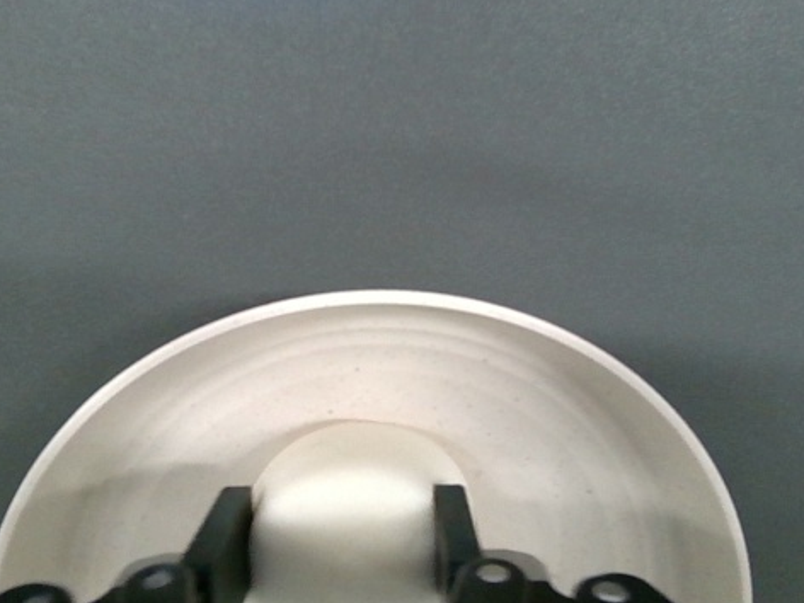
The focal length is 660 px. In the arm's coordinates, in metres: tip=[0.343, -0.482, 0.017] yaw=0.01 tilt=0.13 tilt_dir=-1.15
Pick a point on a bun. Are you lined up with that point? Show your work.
Bun: at (341, 506)
Where the gripper would land: (345, 549)
Error right in the picture ≈ -0.001 m
Error up in the picture ≈ 0.020 m
Picture right, in the arm's axes = (cos(yaw), sin(yaw)) = (cos(0.01), sin(0.01)) = (1.000, 0.010)
Picture up, in the arm's axes = (-sin(yaw), cos(yaw)) = (-0.010, 1.000)
Move = error right × picture right + error up × picture up = -0.001 × (1.000, 0.010) + 0.020 × (-0.010, 1.000) = (-0.001, 0.020) m
New position = tip + move = (0.343, -0.482) + (-0.001, 0.020) = (0.342, -0.462) m
Length of the move = √((-0.001)² + 0.020²) = 0.02002 m
Lined up (within 0.02 m)? 0.02002 ≥ 0.02, so no
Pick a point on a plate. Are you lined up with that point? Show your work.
Plate: at (586, 413)
Where the gripper would land: (345, 549)
Error right in the picture ≈ 0.063 m
Error up in the picture ≈ 0.028 m
Picture right, in the arm's axes = (cos(yaw), sin(yaw)) = (cos(0.01), sin(0.01)) = (1.000, 0.010)
Picture up, in the arm's axes = (-sin(yaw), cos(yaw)) = (-0.010, 1.000)
Move = error right × picture right + error up × picture up = 0.063 × (1.000, 0.010) + 0.028 × (-0.010, 1.000) = (0.063, 0.029) m
New position = tip + move = (0.343, -0.482) + (0.063, 0.029) = (0.406, -0.453) m
Length of the move = √(0.063² + 0.029²) = 0.069 m
Lined up (within 0.02 m)? 0.069 ≥ 0.02, so no
